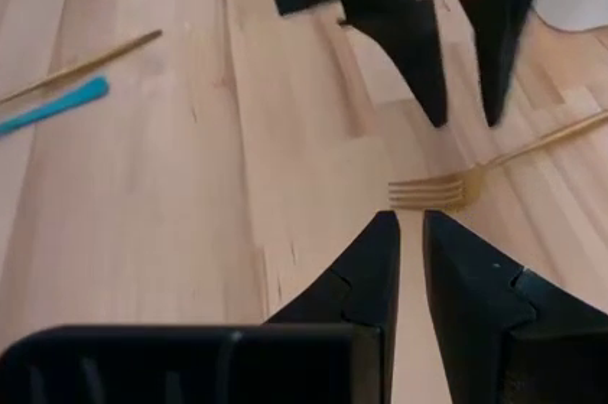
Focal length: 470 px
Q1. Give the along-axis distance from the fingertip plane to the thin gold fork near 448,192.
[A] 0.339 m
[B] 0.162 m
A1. [B]

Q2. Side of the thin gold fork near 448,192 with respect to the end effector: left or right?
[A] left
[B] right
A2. [B]

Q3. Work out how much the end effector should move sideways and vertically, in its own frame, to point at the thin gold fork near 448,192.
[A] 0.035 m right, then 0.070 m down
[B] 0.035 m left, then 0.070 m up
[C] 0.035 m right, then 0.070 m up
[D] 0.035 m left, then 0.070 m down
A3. [A]

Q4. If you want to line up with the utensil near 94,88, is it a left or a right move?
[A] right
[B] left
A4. [B]

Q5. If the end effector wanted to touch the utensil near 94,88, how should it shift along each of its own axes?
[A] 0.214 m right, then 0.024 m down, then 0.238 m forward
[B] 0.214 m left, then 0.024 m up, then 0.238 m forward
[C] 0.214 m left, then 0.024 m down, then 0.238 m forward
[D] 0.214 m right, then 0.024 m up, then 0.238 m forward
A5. [C]

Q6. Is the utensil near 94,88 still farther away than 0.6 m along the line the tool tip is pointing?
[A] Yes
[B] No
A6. [B]

